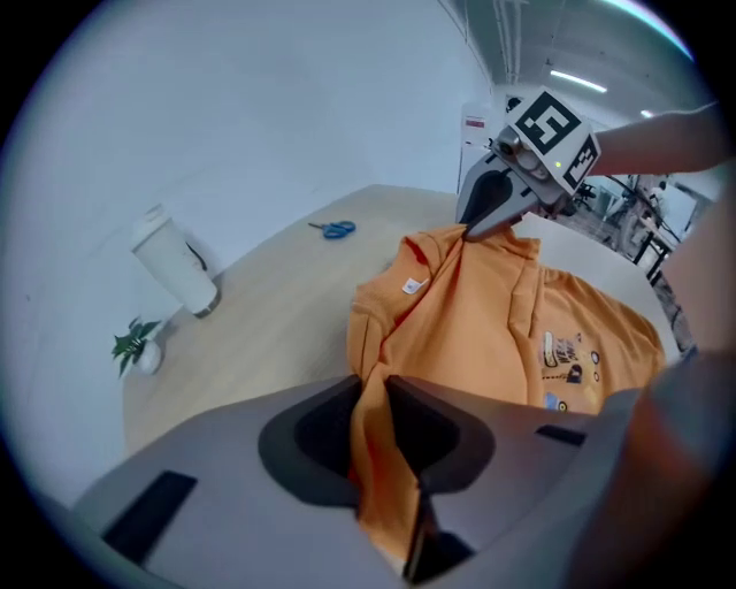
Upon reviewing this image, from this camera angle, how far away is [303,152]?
367mm

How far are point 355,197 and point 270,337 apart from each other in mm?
495

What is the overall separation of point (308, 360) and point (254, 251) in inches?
13.06

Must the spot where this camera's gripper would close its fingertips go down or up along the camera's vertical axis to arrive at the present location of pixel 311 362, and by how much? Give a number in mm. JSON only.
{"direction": "down", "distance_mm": 22}

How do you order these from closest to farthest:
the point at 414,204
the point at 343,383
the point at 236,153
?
1. the point at 343,383
2. the point at 236,153
3. the point at 414,204

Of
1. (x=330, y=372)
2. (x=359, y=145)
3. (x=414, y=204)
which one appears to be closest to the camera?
(x=330, y=372)

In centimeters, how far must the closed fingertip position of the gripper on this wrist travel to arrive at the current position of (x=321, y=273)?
20.6

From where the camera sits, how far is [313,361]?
17.5 centimetres

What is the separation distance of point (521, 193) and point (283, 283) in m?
0.350

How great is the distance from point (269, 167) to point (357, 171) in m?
0.319

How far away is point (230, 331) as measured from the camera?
0.214 m

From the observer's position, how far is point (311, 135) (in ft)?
1.168

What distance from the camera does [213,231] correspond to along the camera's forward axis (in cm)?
28.4

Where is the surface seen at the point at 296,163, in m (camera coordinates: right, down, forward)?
(-0.195, -0.336, 0.369)

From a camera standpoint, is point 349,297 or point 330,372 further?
point 349,297

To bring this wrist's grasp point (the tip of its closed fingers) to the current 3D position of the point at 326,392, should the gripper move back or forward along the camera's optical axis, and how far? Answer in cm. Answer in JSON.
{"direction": "back", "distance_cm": 3.3}

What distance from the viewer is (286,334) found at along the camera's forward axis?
0.202 m

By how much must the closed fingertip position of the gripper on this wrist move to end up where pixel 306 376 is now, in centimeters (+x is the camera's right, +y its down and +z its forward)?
(-7.5, 3.4, 5.4)

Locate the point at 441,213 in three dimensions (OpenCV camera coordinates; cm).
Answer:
(16.8, -19.2, 38.0)

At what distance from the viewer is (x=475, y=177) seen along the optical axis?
180mm

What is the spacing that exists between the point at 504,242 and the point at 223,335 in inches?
16.67

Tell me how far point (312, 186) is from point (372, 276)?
1.229ft

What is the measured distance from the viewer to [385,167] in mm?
648

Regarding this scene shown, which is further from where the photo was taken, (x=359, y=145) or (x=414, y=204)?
(x=359, y=145)

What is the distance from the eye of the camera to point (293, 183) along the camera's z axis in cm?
39.0

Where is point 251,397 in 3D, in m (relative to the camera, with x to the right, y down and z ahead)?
(-0.131, 0.114, 0.151)

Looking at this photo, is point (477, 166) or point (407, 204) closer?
point (477, 166)
